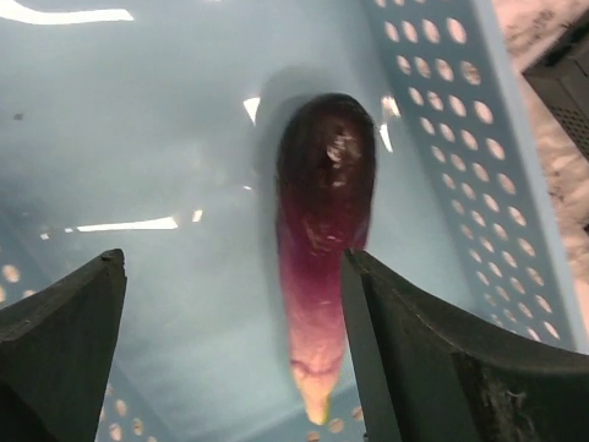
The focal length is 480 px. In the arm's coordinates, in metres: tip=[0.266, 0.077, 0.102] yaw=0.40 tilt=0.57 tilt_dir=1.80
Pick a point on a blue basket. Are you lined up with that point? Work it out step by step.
Blue basket: at (81, 69)
Where the gripper would land: (223, 186)
Gap right in the image ~ -0.060 m
Gap up in the image ~ 0.057 m
Image right, in the arm's axes = (cos(yaw), sin(yaw)) = (cos(0.40), sin(0.40)) = (0.921, 0.389)
Image up, in the arm's axes = (-sin(yaw), cos(yaw)) = (-0.389, 0.921)
Move = gap right * image right + gap up * image up = -0.060 * (0.921, 0.389) + 0.057 * (-0.389, 0.921) = (-0.077, 0.029) m
New position = tip + move = (0.266, 0.077) + (-0.077, 0.029) = (0.189, 0.106) m
Distance to move = sqrt((-0.077)**2 + 0.029**2) = 0.082 m
Lined up (within 0.02 m)? 0.082 >= 0.02, so no
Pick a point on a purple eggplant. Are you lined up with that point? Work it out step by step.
Purple eggplant: at (326, 167)
Where the gripper would land: (223, 186)
Gap right in the image ~ 0.039 m
Gap up in the image ~ 0.018 m
Image right, in the arm's axes = (cos(yaw), sin(yaw)) = (cos(0.40), sin(0.40)) = (0.921, 0.389)
Image up, in the arm's axes = (-sin(yaw), cos(yaw)) = (-0.389, 0.921)
Move = gap right * image right + gap up * image up = 0.039 * (0.921, 0.389) + 0.018 * (-0.389, 0.921) = (0.029, 0.032) m
New position = tip + move = (0.266, 0.077) + (0.029, 0.032) = (0.295, 0.109) m
Distance to move = sqrt(0.029**2 + 0.032**2) = 0.043 m
Lined up (within 0.02 m)? 0.043 >= 0.02, so no
